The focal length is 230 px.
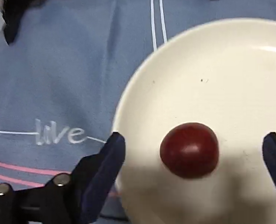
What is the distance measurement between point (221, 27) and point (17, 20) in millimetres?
331

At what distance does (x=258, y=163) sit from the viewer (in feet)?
0.538

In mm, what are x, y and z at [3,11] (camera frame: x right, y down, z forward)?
(-233, -146, 300)

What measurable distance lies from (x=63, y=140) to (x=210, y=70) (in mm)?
155

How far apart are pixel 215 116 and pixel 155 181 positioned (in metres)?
0.078

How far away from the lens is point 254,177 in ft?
0.522

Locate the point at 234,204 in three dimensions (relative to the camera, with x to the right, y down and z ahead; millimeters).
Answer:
(69, 74, 153)

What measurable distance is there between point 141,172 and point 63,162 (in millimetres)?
74

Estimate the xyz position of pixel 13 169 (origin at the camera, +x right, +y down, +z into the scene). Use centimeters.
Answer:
(-13.0, 6.2, 20.2)

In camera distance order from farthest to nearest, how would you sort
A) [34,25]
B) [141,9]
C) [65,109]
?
[34,25]
[141,9]
[65,109]

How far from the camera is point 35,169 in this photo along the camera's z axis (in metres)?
0.200

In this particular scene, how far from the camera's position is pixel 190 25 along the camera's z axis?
0.888ft

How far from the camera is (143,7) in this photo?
0.991 ft

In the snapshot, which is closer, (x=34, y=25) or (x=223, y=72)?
(x=223, y=72)

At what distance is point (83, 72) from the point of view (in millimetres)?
246

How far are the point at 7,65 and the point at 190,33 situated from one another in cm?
25.5

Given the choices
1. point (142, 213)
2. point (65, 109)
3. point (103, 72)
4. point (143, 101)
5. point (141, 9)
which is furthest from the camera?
point (141, 9)

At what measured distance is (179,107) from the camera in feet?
0.664

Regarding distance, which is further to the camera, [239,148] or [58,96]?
[58,96]

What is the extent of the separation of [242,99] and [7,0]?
38.2 centimetres

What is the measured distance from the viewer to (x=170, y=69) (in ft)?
0.686

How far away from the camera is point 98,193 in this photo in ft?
0.291

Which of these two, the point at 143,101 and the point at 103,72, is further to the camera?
the point at 103,72
